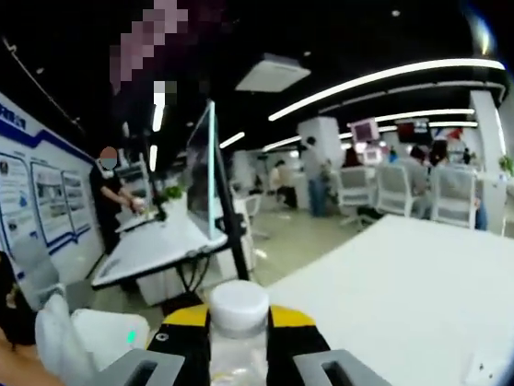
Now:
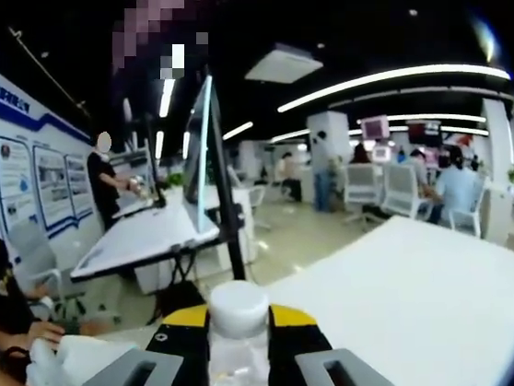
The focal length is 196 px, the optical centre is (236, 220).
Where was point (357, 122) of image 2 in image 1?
[347, 125]
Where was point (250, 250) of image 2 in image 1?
[252, 256]
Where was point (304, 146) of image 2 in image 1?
[296, 153]
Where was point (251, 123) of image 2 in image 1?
[243, 134]
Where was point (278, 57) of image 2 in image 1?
[267, 67]
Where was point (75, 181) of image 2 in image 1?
[72, 197]
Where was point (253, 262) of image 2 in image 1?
[255, 269]
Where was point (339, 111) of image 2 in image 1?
[329, 116]
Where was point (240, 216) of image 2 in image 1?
[243, 224]
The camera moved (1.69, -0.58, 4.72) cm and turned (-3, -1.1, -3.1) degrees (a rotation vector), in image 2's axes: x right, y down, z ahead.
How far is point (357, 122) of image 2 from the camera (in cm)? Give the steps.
Same point in image 1: (347, 125)
Lens distortion: too large to triangulate
Estimated depth ≈ 391.7 cm
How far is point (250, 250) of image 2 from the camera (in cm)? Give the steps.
Same point in image 1: (252, 256)
Lens distortion: small
With the camera's turn undone = (252, 256) rotated by (3, 1.1, 3.1) degrees = (254, 246)
Shift in x = 254 − 250 = 4 px, too small to triangulate
Estimated depth ≈ 201.5 cm
